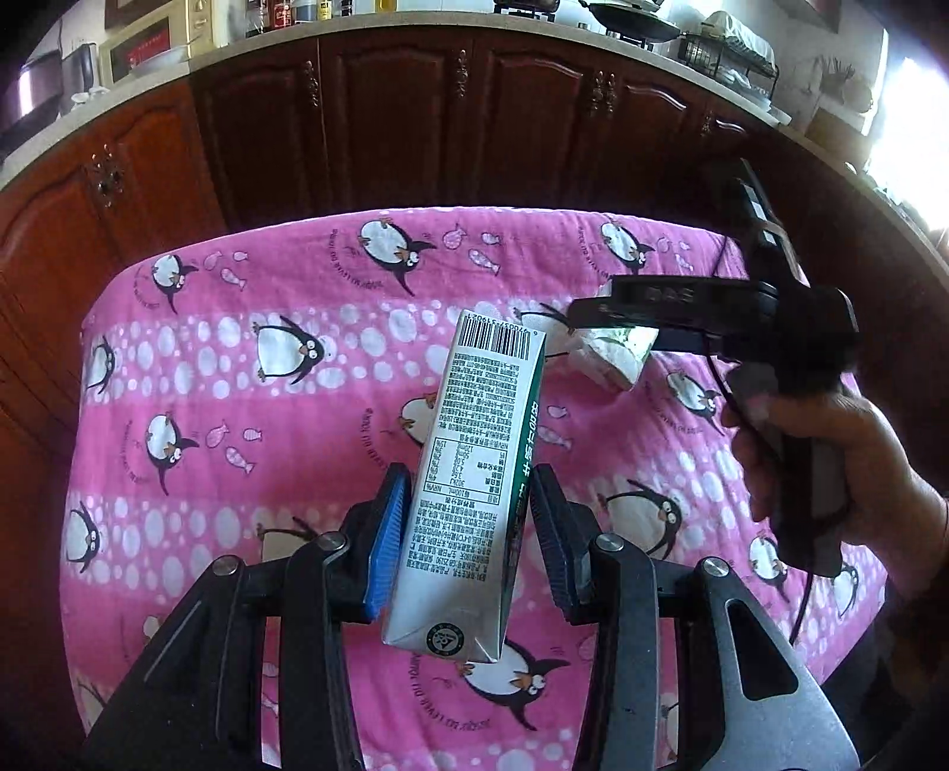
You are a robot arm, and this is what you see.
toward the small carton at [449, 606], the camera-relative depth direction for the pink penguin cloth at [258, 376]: closer
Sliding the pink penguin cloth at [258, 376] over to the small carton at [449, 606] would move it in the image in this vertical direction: down.
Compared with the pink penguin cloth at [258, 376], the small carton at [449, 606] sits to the right in the photo.
